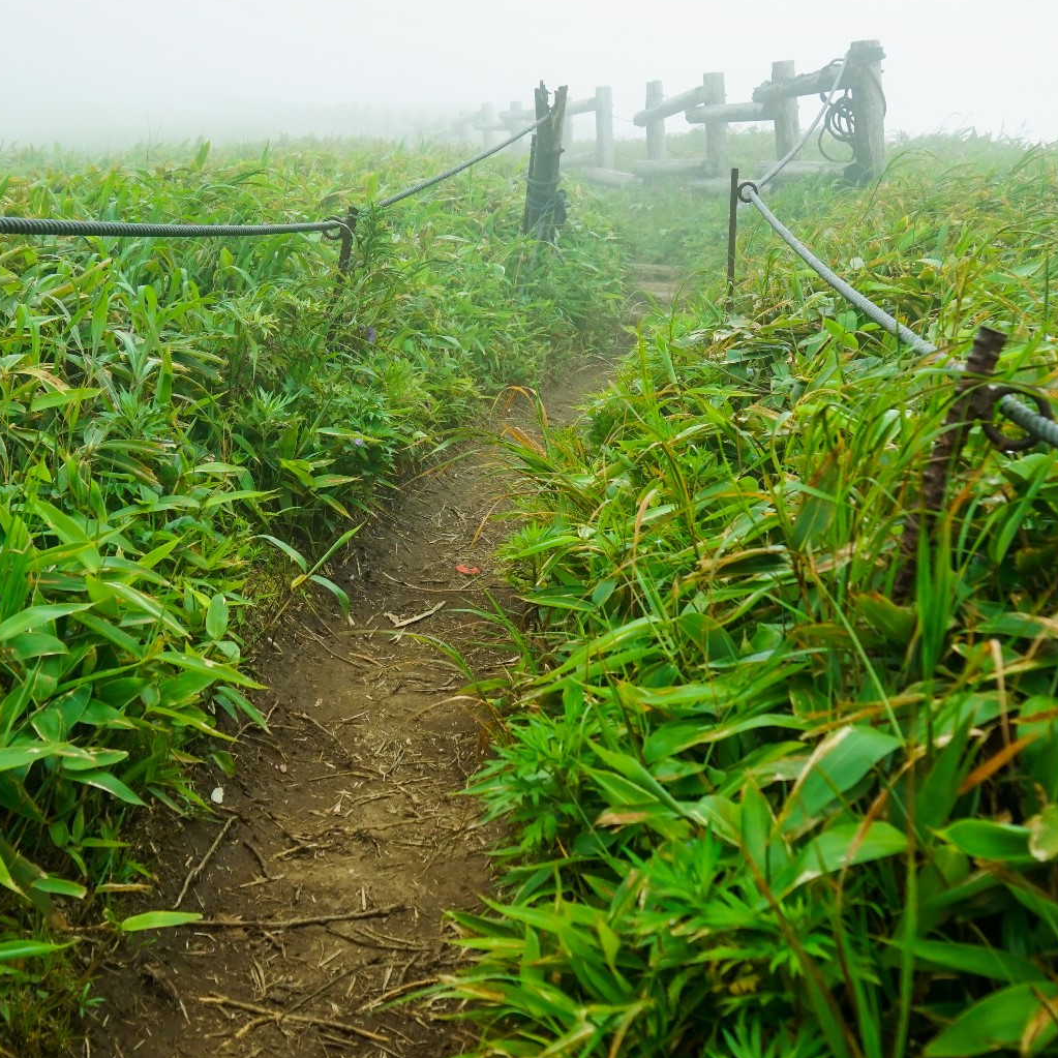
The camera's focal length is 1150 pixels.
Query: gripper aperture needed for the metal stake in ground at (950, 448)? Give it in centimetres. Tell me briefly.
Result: Approximately 4 cm.
